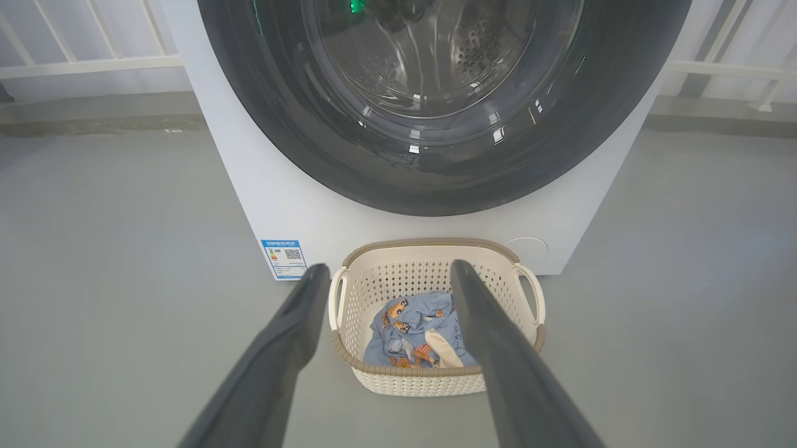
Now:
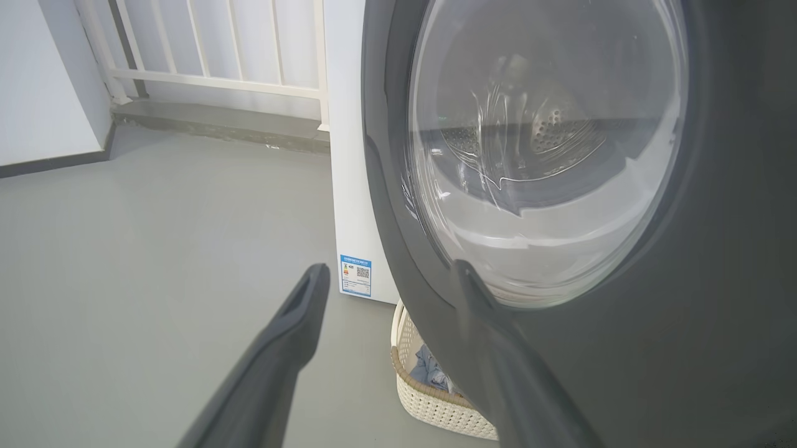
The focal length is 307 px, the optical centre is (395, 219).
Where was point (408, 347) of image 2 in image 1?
[359, 321]
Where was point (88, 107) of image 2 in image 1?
out of view
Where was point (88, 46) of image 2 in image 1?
out of view
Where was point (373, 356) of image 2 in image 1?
[323, 339]
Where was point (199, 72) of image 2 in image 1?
[62, 58]
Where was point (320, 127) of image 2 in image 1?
hidden
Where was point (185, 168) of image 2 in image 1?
[72, 176]
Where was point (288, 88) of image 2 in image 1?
[175, 57]
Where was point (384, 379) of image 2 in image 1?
[339, 361]
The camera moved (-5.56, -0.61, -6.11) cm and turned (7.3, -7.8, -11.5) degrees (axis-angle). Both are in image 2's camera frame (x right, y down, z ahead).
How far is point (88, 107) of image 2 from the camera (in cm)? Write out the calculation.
Match in image 1: out of view, so can't triangulate
Estimated depth ~ 105.0 cm
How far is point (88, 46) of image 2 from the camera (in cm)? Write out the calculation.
Match in image 1: out of view, so can't triangulate
Estimated depth ~ 123.8 cm
